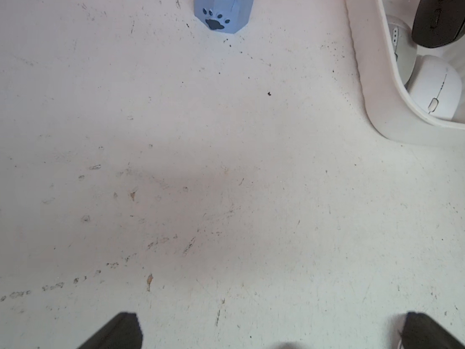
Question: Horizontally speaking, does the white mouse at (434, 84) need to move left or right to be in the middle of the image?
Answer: left

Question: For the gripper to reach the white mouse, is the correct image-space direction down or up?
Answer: up

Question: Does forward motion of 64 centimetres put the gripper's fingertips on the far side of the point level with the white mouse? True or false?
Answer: True.

